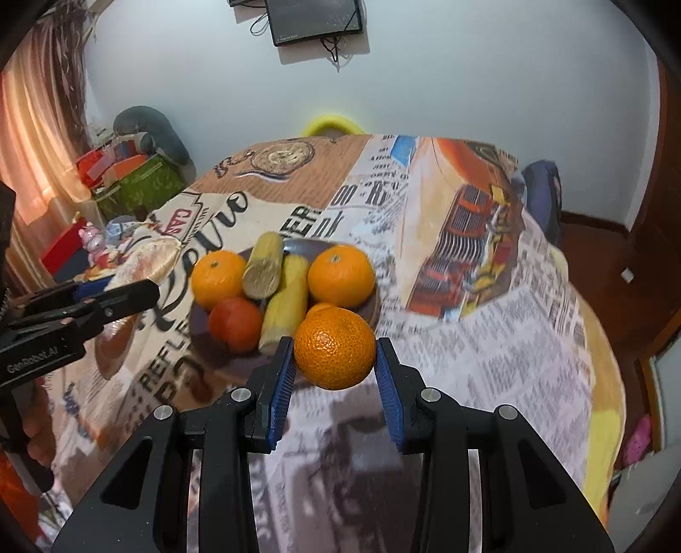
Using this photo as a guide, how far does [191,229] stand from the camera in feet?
1.327

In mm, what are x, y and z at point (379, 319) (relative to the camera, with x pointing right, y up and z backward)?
(43, -35, -237)

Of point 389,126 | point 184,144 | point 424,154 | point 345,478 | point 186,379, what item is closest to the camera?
point 345,478

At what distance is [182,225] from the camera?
16.32 inches

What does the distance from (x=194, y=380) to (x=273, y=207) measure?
286 mm

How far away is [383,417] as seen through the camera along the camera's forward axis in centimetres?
17.7

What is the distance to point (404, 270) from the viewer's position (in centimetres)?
27.2

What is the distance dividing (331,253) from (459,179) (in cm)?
26.4

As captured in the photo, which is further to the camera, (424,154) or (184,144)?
(184,144)

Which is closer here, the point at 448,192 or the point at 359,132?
the point at 448,192

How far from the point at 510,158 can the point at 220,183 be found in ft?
2.108

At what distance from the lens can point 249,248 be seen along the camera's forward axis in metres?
0.319

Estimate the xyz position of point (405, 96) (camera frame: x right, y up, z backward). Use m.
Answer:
(0.328, 0.835, -0.945)

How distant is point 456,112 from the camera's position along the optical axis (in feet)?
3.074

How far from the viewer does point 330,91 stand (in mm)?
985

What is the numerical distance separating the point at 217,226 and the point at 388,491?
0.395 metres

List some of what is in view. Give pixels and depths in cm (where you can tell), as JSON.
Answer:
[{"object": "retro newspaper-print cloth", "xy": [489, 348], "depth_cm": 19.3}, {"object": "red tomato-like fruit", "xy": [235, 323], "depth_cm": 20.3}, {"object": "dark brown round plate", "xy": [375, 304], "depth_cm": 23.8}, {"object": "dark wall-mounted screen", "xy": [315, 18]}]

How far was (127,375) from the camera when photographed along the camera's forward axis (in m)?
0.221
